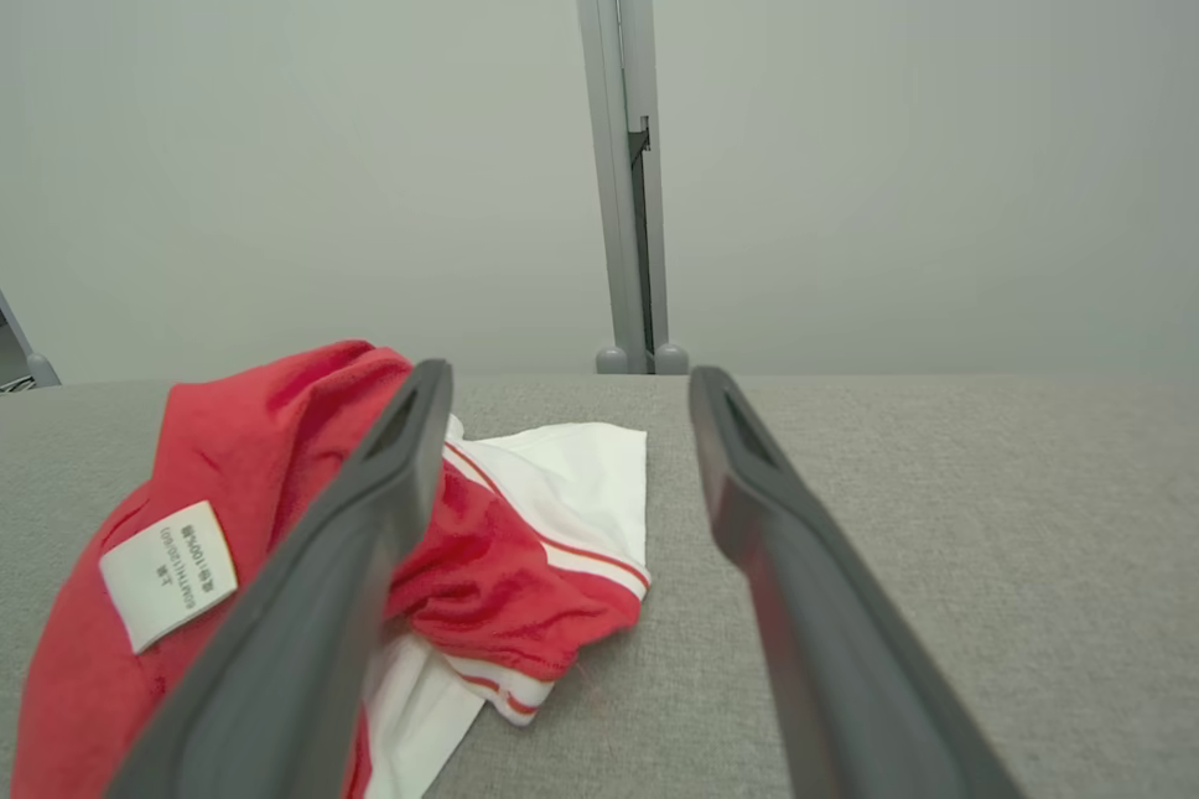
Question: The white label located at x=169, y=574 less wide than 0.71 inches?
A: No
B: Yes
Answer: A

